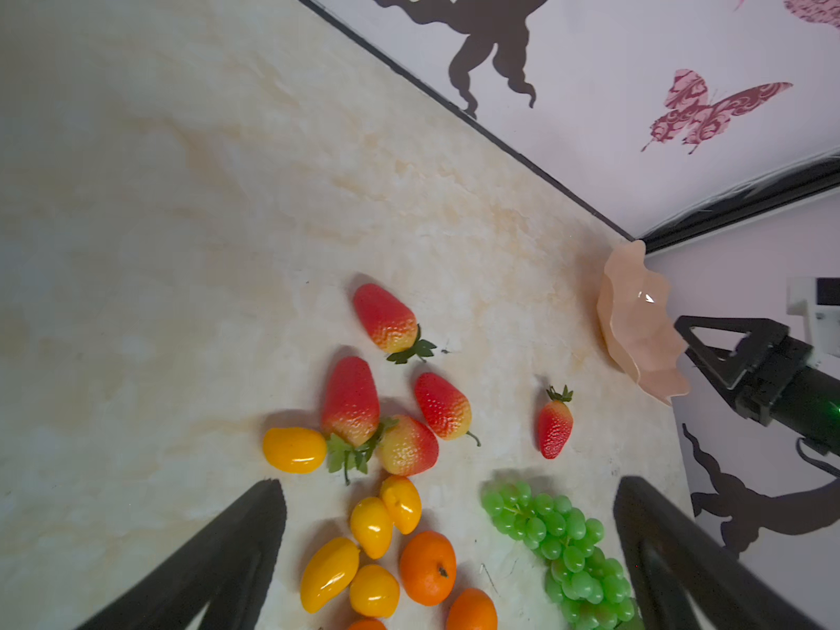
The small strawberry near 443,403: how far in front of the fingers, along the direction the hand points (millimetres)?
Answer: roughly 162 mm
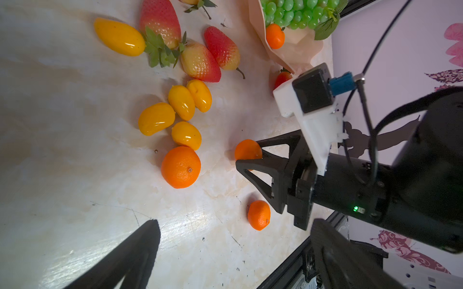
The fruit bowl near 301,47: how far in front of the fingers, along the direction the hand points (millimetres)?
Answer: roughly 349 mm
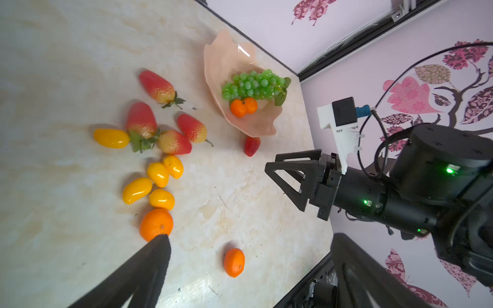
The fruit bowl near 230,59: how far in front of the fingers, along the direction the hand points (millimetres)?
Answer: roughly 428 mm
